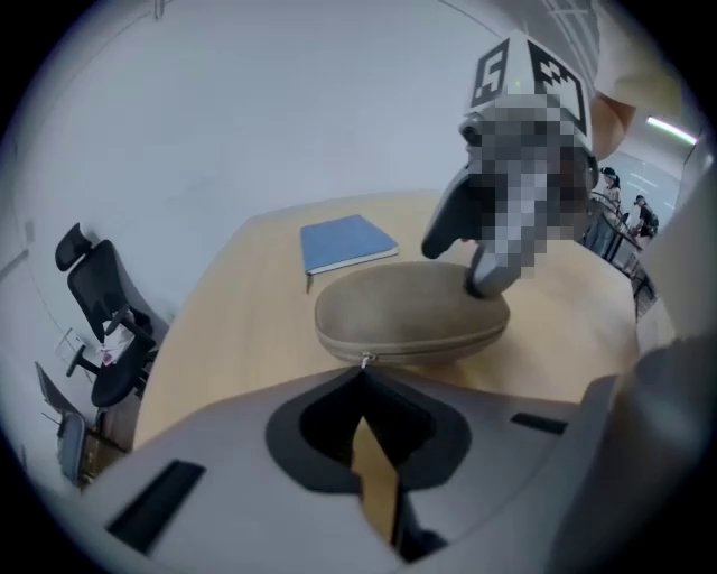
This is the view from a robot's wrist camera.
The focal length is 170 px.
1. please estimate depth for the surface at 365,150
Its depth is about 642 millimetres.
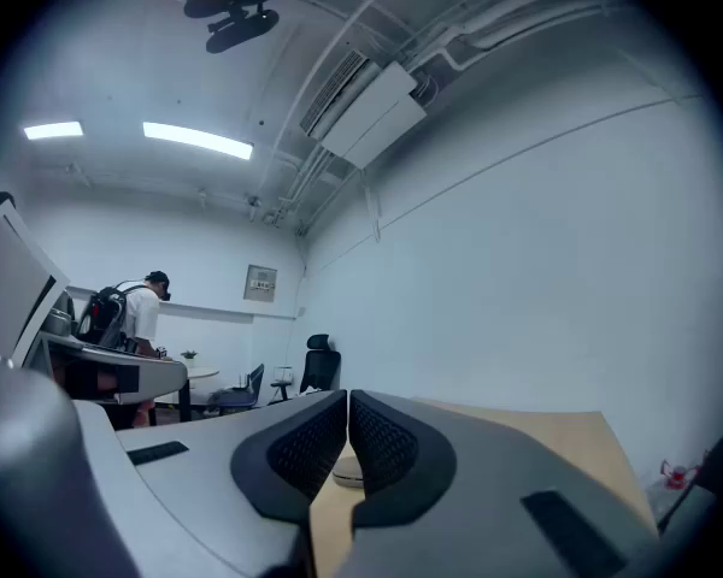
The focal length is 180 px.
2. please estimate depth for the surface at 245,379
Its depth is about 2028 millimetres.
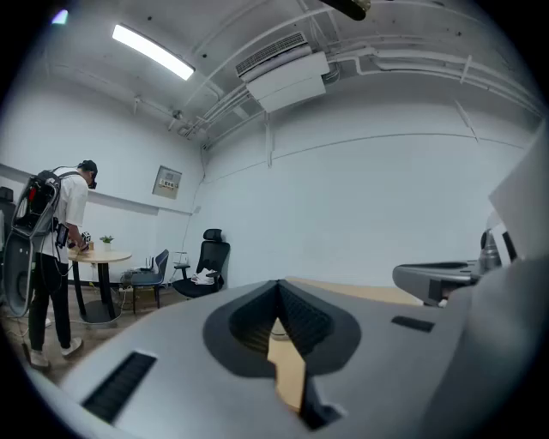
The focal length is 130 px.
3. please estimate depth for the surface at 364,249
Its depth is about 889 millimetres.
